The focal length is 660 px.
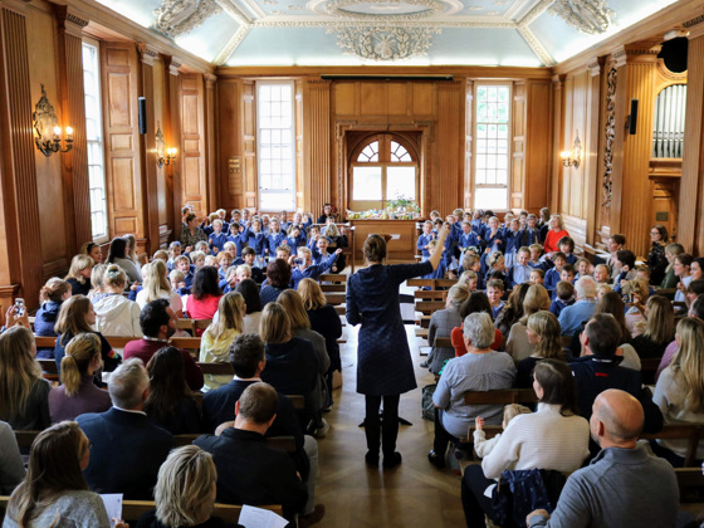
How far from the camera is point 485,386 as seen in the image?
457 centimetres

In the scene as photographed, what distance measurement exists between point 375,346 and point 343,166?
1255 cm

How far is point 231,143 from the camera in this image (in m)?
17.3

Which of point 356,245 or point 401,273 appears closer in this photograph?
point 401,273

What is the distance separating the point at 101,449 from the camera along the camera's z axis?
10.8ft

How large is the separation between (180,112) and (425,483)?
11316 millimetres

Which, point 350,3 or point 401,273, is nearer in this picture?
point 401,273

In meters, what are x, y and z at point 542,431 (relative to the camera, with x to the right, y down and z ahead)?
(0.95, 0.84, 3.30)

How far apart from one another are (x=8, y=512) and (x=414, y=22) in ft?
48.9

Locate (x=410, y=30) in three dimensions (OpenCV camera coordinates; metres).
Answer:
(1.41, -5.62, 15.98)

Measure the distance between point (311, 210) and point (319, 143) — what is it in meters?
1.73

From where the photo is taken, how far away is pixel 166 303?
4707 millimetres

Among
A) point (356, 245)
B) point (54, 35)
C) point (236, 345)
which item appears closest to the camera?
point (236, 345)

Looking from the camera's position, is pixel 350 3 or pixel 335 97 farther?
pixel 335 97

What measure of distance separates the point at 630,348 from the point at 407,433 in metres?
2.23

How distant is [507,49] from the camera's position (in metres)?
16.3

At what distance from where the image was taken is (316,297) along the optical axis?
6102 mm

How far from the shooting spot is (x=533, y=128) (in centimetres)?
1687

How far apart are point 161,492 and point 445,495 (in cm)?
288

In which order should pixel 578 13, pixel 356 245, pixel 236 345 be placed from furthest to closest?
pixel 356 245
pixel 578 13
pixel 236 345

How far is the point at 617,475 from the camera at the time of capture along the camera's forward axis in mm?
2633

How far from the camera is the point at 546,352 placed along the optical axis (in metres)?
4.54

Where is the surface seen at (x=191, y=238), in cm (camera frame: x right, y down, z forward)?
(-312, -50, 1304)
